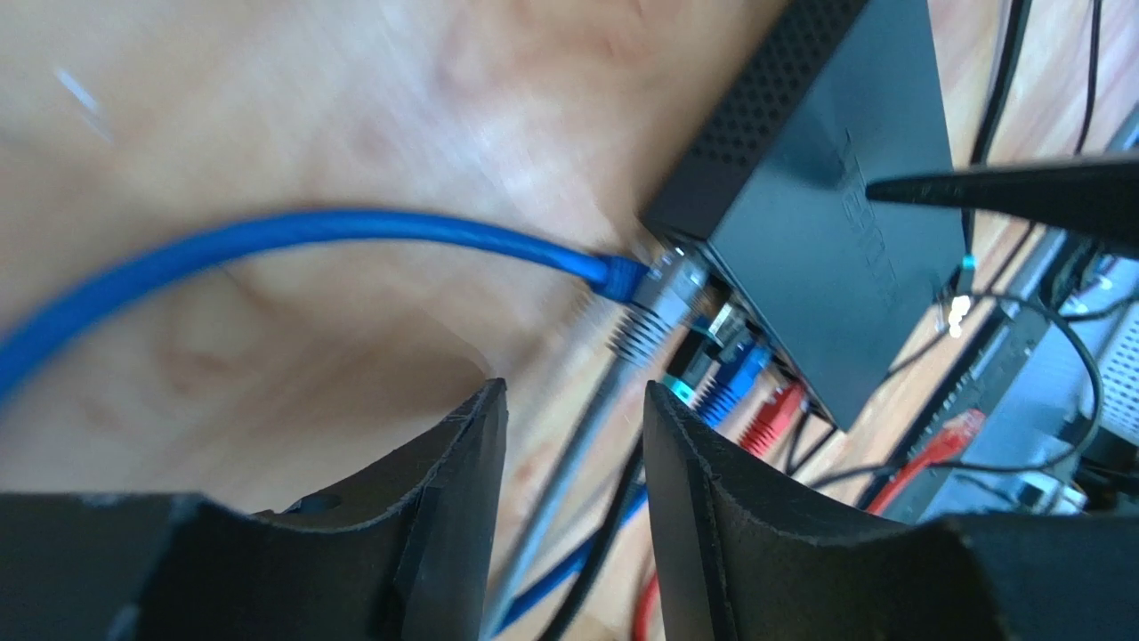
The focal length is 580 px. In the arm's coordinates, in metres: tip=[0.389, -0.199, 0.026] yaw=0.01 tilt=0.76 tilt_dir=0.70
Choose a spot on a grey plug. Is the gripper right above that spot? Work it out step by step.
Grey plug: at (656, 300)
Spot straight below the gripper: (542, 376)
Error right in the image ≈ 0.025 m
Error up in the image ≈ 0.022 m
Image right, in the arm's axes = (cos(yaw), sin(yaw)) = (cos(0.01), sin(0.01)) = (1.000, 0.010)
Image up, in the arm's axes = (-sin(yaw), cos(yaw)) = (-0.010, 1.000)
Move = error right · image right + error up · image up = 0.025 · (1.000, 0.010) + 0.022 · (-0.010, 1.000) = (0.025, 0.022) m
Goal = tip + move = (0.389, -0.199) + (0.025, 0.022) = (0.414, -0.177) m
Length of the move = √(0.025² + 0.022²) = 0.033 m
Lined up (within 0.02 m)? 0.033 ≥ 0.02, so no
